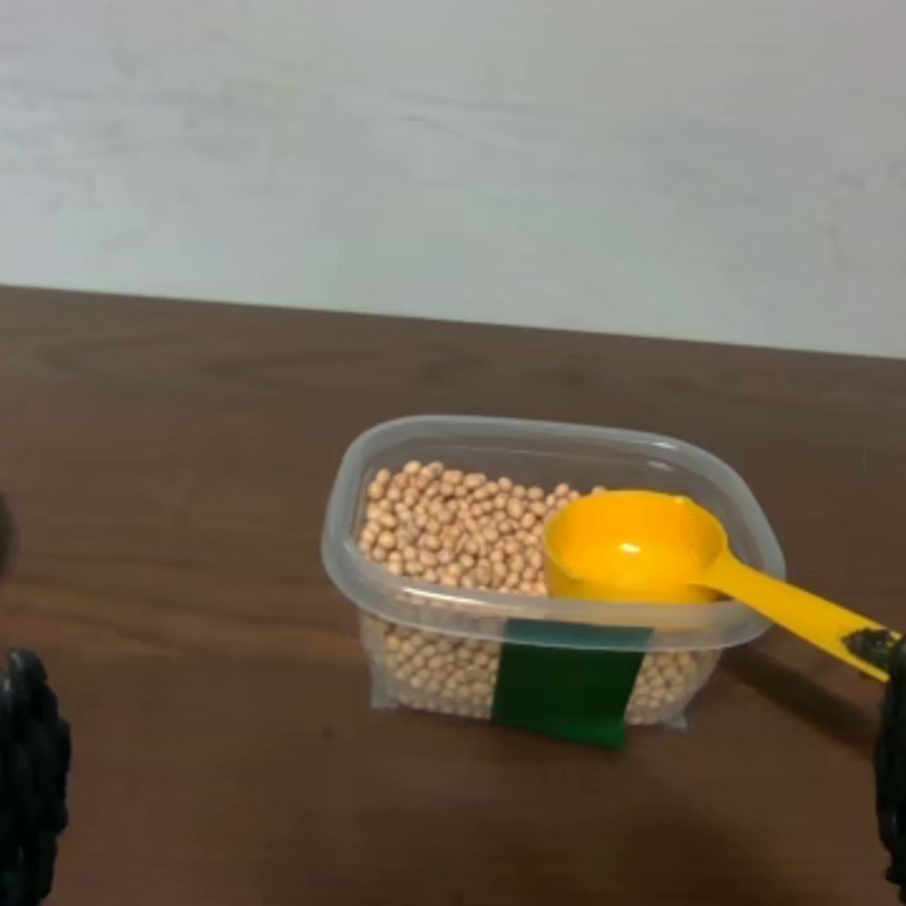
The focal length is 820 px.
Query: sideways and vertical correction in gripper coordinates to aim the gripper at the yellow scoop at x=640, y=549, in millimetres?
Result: right 70 mm and down 96 mm
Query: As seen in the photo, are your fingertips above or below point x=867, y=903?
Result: above
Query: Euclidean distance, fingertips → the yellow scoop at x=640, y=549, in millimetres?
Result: 234 mm
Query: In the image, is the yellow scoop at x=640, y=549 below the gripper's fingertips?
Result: no
